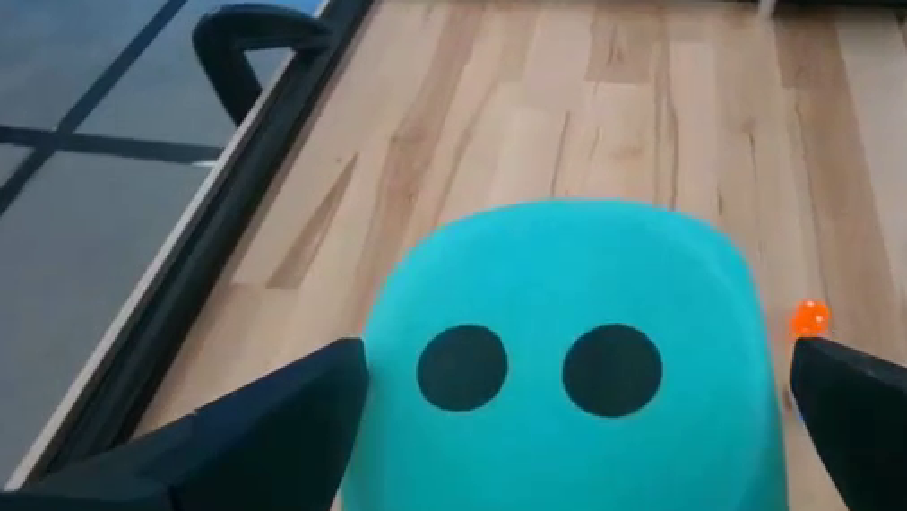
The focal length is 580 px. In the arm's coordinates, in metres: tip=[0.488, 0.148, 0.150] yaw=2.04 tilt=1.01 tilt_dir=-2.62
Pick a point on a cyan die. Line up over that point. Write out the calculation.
Cyan die: at (574, 379)
Going straight down, the gripper lands at: (587, 361)
Gap right in the picture ≈ -0.002 m
Gap up in the picture ≈ -0.004 m
Picture right, in the arm's axes = (cos(yaw), sin(yaw)) = (cos(2.04), sin(2.04)) = (-0.452, 0.892)
Picture up, in the arm's axes = (-sin(yaw), cos(yaw)) = (-0.892, -0.452)
Move = gap right × picture right + gap up × picture up = -0.002 × (-0.452, 0.892) + (-0.004) × (-0.892, -0.452) = (0.004, 0.000) m
Target = tip + move = (0.488, 0.148) + (0.004, 0.000) = (0.492, 0.148) m
Length of the move = √(0.004² + 0.000²) = 0.004 m
Lined up before the move (within 0.02 m)? 0.004 < 0.02, so yes
